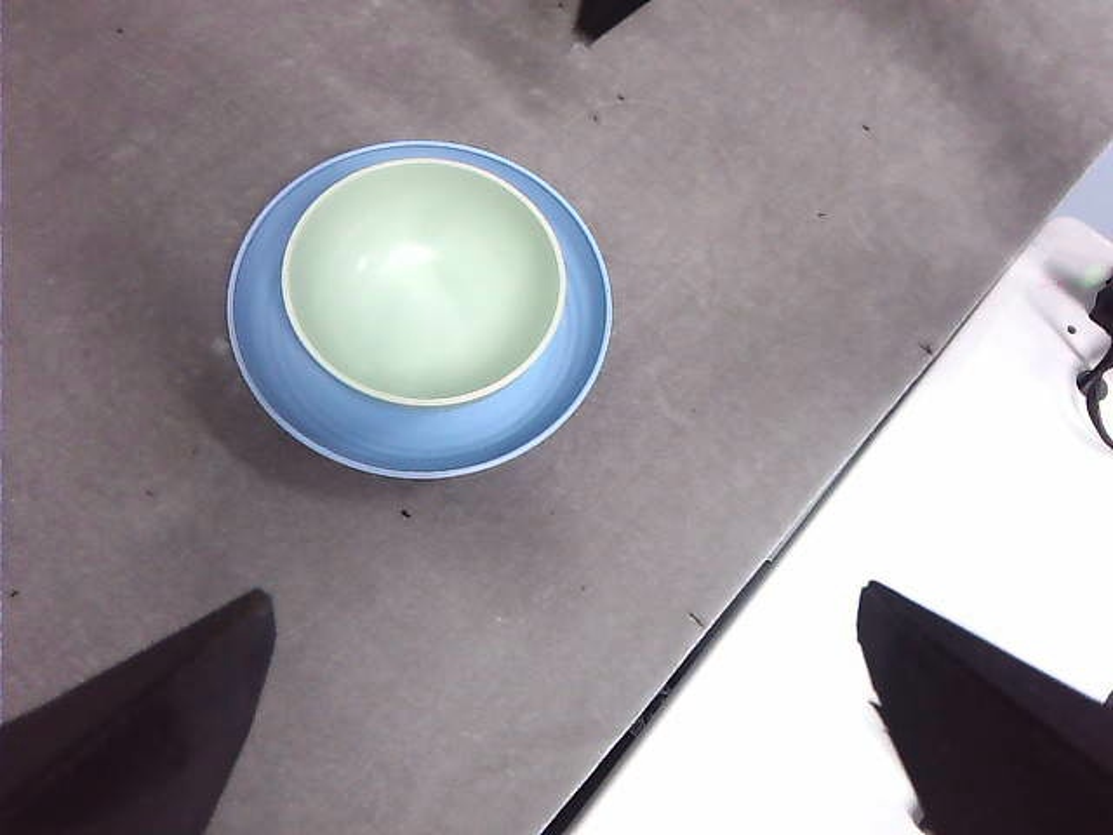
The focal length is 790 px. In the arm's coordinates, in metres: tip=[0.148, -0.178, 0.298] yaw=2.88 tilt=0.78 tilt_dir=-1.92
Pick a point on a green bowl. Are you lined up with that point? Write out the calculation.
Green bowl: at (423, 268)
Going straight down, the gripper lands at: (524, 717)
Offset right in the picture ≈ -0.064 m
Offset up in the picture ≈ 0.241 m
Picture right, in the arm's axes = (cos(yaw), sin(yaw)) = (cos(2.88), sin(2.88)) = (-0.966, 0.259)
Picture up, in the arm's axes = (-sin(yaw), cos(yaw)) = (-0.259, -0.966)
Move = offset right × picture right + offset up × picture up = -0.064 × (-0.966, 0.259) + 0.241 × (-0.259, -0.966) = (-0.001, -0.249) m
Target = tip + move = (0.148, -0.178) + (-0.001, -0.249) = (0.147, -0.427) m
Length of the move = √((-0.001)² + (-0.249)²) = 0.249 m
Lined up (within 0.02 m)? 0.249 ≥ 0.02, so no
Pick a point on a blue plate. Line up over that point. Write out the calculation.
Blue plate: at (376, 435)
Going straight down, the gripper lands at: (524, 717)
Offset right in the picture ≈ -0.078 m
Offset up in the picture ≈ 0.129 m
Picture right, in the arm's axes = (cos(yaw), sin(yaw)) = (cos(2.88), sin(2.88)) = (-0.966, 0.259)
Picture up, in the arm's axes = (-sin(yaw), cos(yaw)) = (-0.259, -0.966)
Move = offset right × picture right + offset up × picture up = -0.078 × (-0.966, 0.259) + 0.129 × (-0.259, -0.966) = (0.042, -0.145) m
Target = tip + move = (0.148, -0.178) + (0.042, -0.145) = (0.190, -0.323) m
Length of the move = √(0.042² + (-0.145)²) = 0.151 m
Lined up to begin with (within 0.02 m)? 0.151 ≥ 0.02, so no
